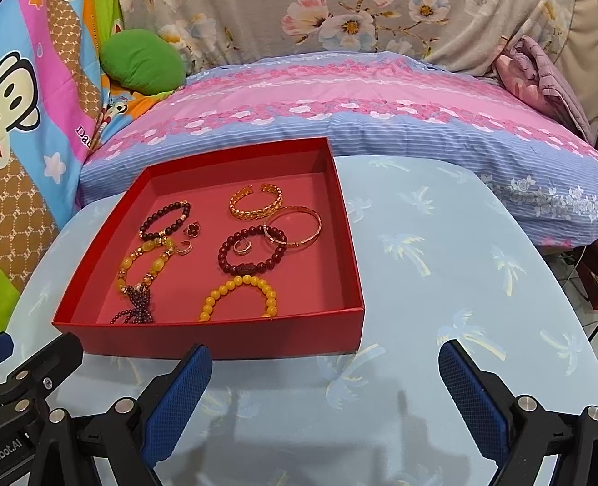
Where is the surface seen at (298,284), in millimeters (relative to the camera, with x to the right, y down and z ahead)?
(0, 33, 219)

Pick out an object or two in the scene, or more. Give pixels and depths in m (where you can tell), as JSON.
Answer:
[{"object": "red open box", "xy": [215, 337], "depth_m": 0.153}, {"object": "dark bead tassel", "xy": [139, 305], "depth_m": 0.208}, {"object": "table", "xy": [461, 258], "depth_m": 0.220}, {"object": "gold cuff", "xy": [256, 201], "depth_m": 0.312}, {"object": "thin gold bangle", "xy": [295, 228]}, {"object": "yellow bead bracelet", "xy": [239, 298]}]

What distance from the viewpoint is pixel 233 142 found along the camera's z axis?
405 mm

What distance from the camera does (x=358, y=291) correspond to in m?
0.150

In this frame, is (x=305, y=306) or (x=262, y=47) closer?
(x=305, y=306)

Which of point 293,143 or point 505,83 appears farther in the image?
point 505,83

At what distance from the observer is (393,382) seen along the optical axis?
0.504ft

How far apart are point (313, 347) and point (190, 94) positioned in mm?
810

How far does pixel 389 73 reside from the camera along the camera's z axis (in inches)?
28.51

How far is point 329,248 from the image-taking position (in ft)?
0.804

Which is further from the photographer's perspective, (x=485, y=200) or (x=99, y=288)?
(x=485, y=200)

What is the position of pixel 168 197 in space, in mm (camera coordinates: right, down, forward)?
(-174, -62, 347)

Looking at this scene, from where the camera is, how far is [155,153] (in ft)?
1.354

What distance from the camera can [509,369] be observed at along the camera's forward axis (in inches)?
5.53

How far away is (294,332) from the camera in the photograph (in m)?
0.150

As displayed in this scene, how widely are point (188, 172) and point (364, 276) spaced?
0.256m

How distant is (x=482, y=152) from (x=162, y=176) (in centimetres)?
47.8

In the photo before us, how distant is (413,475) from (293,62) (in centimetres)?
112.9
